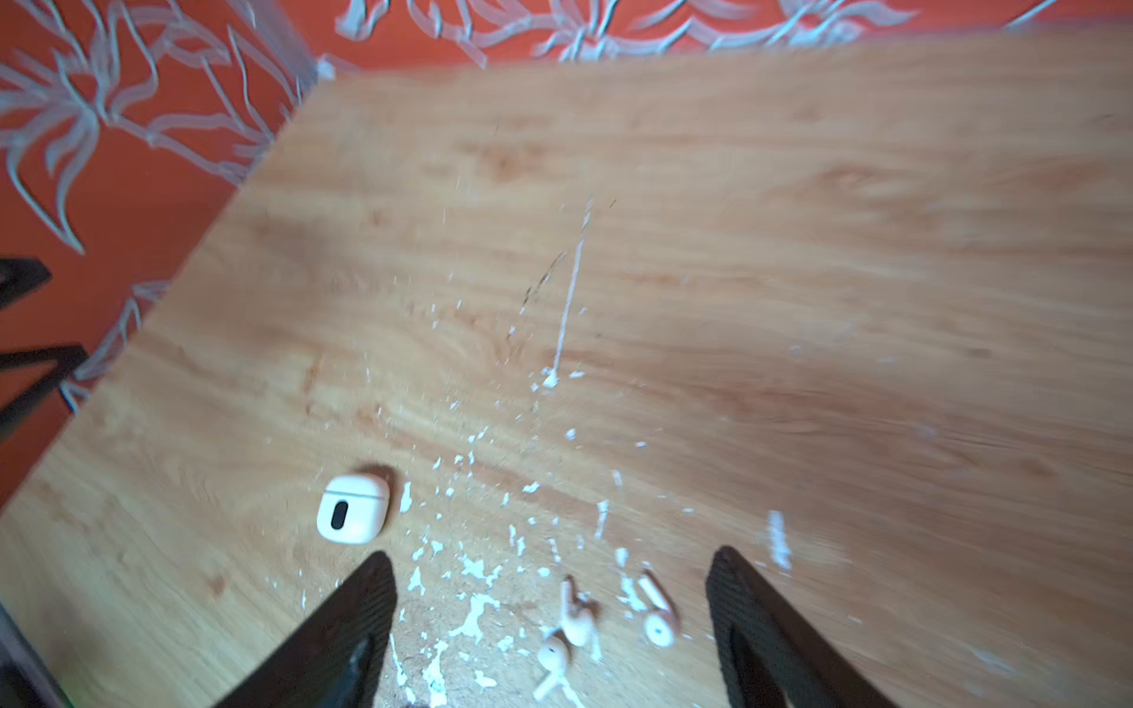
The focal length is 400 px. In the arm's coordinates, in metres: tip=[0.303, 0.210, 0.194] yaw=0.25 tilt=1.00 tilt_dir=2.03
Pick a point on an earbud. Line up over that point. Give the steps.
Earbud: at (662, 623)
Spot straight below the gripper: (638, 572)
Error right in the picture: about 0.012 m
Error up in the picture: about -0.024 m
Picture right, in the arm's axes = (cos(yaw), sin(yaw)) = (cos(0.25), sin(0.25)) = (0.969, 0.247)
Picture up, in the arm's axes = (-sin(yaw), cos(yaw)) = (-0.247, 0.969)
Move = error right * picture right + error up * picture up = 0.012 * (0.969, 0.247) + (-0.024) * (-0.247, 0.969) = (0.018, -0.020) m
New position = tip + move = (0.303, 0.210) + (0.018, -0.020) = (0.321, 0.190) m
Distance to move = sqrt(0.018^2 + (-0.020)^2) = 0.027 m
Lined up before moving (within 0.02 m)? 0.027 >= 0.02, so no
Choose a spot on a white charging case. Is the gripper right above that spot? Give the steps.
White charging case: at (356, 497)
Spot straight below the gripper: (638, 572)
Error right in the picture: about -0.199 m
Error up in the picture: about 0.048 m
Picture right, in the arm's axes = (cos(yaw), sin(yaw)) = (cos(0.25), sin(0.25)) = (0.969, 0.247)
Picture up, in the arm's axes = (-sin(yaw), cos(yaw)) = (-0.247, 0.969)
Move = error right * picture right + error up * picture up = -0.199 * (0.969, 0.247) + 0.048 * (-0.247, 0.969) = (-0.205, -0.003) m
New position = tip + move = (0.303, 0.210) + (-0.205, -0.003) = (0.098, 0.207) m
Distance to move = sqrt((-0.205)^2 + (-0.003)^2) = 0.205 m
Lined up (within 0.02 m)? 0.205 >= 0.02, so no
